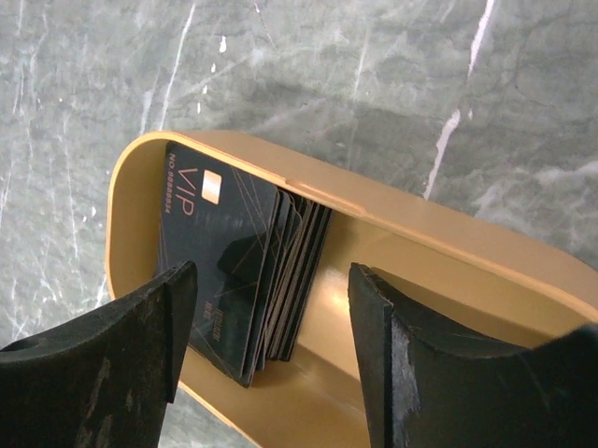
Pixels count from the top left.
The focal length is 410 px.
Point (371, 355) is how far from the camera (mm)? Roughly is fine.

107 millimetres

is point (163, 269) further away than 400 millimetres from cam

nope

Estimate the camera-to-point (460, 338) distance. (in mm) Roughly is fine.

76 millimetres

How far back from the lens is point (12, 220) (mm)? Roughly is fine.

320 millimetres

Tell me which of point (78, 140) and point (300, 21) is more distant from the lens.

point (78, 140)

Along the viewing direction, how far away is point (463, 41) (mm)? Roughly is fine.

124 millimetres

